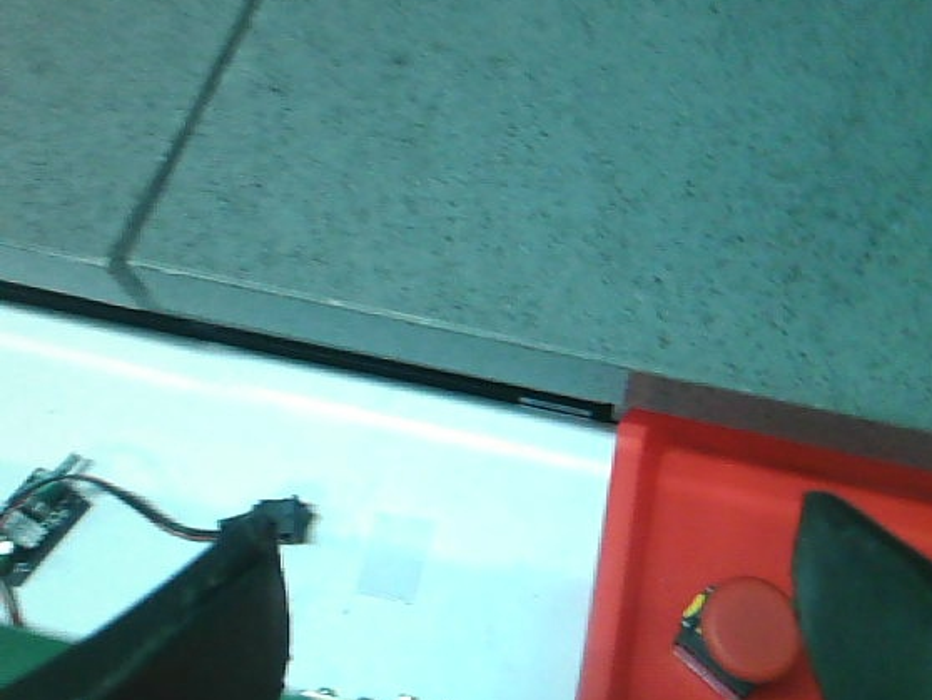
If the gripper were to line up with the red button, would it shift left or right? Right
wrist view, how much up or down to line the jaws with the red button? Down: 14.2 centimetres
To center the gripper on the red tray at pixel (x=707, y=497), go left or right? Right
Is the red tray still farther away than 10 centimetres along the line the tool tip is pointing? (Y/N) Y
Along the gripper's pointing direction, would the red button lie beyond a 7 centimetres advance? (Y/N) Y
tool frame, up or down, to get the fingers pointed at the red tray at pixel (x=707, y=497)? Down
